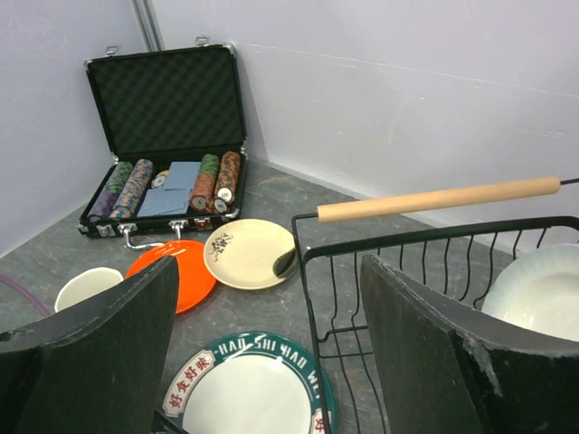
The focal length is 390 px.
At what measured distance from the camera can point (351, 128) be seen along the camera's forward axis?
68.6 centimetres

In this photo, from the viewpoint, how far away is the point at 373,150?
68.3 centimetres

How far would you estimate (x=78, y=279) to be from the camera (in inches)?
19.04

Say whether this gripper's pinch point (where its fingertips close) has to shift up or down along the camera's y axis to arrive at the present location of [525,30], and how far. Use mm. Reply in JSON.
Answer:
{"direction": "up", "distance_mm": 233}

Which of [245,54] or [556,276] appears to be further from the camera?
[245,54]

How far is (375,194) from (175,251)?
0.374 meters

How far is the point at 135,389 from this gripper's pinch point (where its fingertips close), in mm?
66

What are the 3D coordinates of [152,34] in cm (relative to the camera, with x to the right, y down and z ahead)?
(-30.3, -40.2, 84.7)

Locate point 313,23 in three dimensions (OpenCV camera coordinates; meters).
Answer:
(0.037, -0.305, 0.618)

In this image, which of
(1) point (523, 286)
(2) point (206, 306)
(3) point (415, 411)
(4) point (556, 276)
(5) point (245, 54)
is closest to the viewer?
(3) point (415, 411)

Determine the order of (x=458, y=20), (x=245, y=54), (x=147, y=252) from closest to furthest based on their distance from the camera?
1. (x=458, y=20)
2. (x=147, y=252)
3. (x=245, y=54)

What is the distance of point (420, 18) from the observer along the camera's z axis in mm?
520

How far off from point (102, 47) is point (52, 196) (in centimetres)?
32.9

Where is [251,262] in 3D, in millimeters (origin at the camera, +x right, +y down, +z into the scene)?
(-61, 72, 617)

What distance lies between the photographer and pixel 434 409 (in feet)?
0.272

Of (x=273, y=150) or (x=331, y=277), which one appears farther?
(x=273, y=150)

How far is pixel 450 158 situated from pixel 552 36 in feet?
0.653

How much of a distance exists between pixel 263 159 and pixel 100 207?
345 millimetres

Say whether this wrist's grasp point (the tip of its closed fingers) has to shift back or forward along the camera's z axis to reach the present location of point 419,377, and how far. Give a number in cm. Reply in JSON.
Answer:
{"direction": "back", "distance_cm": 5.8}

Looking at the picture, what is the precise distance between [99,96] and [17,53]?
0.488 ft

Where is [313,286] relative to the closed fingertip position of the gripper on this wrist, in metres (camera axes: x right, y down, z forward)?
(0.043, 0.086, 0.434)

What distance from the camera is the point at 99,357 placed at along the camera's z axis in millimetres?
80

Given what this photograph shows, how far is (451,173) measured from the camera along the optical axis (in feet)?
2.020

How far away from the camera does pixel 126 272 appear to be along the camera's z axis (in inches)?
25.08

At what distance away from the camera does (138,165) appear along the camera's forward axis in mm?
804

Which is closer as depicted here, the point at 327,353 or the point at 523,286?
the point at 523,286

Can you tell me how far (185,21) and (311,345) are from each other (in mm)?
676
